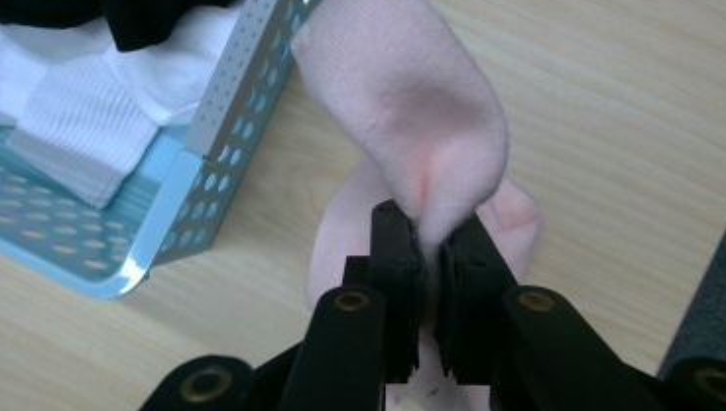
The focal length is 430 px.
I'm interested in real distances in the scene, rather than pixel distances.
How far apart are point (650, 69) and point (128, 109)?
281mm

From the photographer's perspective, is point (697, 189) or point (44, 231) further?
point (697, 189)

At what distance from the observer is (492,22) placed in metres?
0.230

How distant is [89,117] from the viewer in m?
0.240

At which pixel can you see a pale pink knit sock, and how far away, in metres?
(410,99), 0.079 metres

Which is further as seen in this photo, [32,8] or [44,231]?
[32,8]

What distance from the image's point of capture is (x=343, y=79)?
0.079 metres

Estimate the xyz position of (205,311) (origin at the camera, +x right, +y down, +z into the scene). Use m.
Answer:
(-0.088, 0.060, 0.244)

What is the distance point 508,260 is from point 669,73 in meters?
0.135

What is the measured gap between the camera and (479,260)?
0.079 m

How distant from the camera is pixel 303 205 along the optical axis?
0.239 m

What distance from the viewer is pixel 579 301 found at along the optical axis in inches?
8.79

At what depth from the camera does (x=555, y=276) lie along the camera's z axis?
225mm

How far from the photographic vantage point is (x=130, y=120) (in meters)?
0.238

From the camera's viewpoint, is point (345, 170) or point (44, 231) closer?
point (44, 231)

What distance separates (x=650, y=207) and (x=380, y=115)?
20.6 cm

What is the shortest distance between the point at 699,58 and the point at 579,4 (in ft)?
0.227

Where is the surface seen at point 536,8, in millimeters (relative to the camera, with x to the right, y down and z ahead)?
(94, -107, 228)
